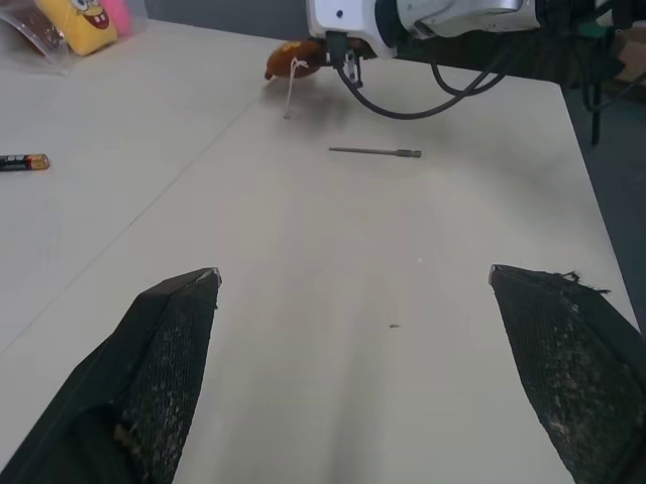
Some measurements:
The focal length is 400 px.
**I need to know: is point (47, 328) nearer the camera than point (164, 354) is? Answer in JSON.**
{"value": false}

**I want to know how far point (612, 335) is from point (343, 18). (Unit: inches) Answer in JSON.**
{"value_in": 12.9}

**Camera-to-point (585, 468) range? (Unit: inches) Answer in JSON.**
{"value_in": 2.6}

